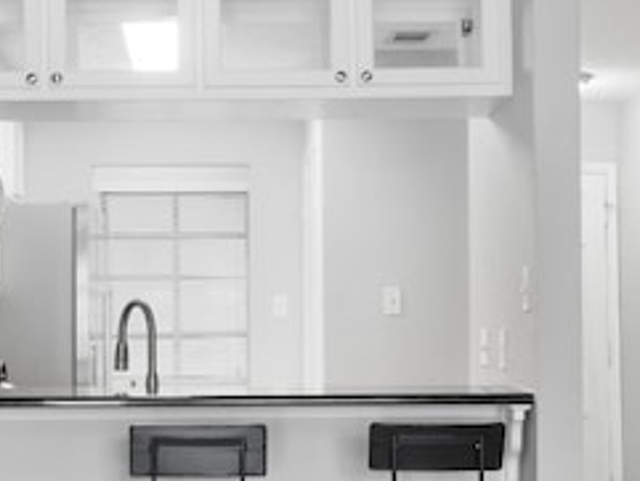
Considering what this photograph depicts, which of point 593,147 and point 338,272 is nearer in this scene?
point 338,272

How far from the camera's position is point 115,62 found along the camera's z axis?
548 centimetres

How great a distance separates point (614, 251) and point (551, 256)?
3.64 meters

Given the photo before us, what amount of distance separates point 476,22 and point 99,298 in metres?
3.45

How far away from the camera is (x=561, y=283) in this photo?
3.71m

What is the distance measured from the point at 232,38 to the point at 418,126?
1.91 metres

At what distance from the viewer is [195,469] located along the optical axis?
11.4 feet

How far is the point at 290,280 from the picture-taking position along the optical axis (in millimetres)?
6938

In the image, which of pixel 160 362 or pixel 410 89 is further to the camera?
pixel 160 362

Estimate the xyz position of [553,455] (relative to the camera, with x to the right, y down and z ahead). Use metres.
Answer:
(0.65, 0.60, 3.69)

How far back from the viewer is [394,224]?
583 cm

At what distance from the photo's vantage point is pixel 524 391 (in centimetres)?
377

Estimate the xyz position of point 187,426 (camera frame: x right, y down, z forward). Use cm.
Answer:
(-36, 50, 351)

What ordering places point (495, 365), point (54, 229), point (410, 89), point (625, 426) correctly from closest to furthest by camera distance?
point (410, 89) → point (495, 365) → point (54, 229) → point (625, 426)

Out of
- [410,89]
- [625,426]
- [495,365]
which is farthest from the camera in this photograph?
[625,426]

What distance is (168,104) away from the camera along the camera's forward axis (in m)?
3.88

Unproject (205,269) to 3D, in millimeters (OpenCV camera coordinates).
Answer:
(-610, 157, 6982)

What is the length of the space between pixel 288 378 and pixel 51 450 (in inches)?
124

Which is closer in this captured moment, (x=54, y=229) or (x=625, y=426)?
(x=54, y=229)

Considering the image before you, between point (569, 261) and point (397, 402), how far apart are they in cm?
62

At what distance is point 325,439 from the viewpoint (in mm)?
3818

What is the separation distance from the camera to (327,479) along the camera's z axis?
3813mm

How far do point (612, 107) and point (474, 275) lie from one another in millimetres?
2034
